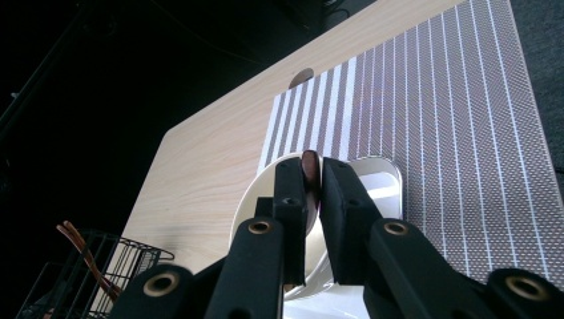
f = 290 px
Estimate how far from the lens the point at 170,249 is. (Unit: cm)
Approx. 49.3 cm.

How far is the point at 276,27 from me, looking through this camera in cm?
Approx. 158.3 cm.

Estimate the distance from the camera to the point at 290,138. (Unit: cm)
Approx. 39.0 cm.

